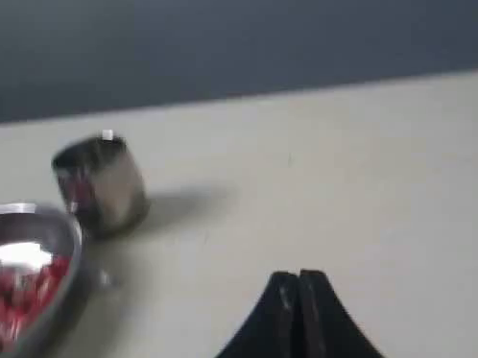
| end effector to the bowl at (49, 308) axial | 19 centimetres |
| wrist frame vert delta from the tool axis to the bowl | Down 13 centimetres |
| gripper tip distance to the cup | 36 centimetres |
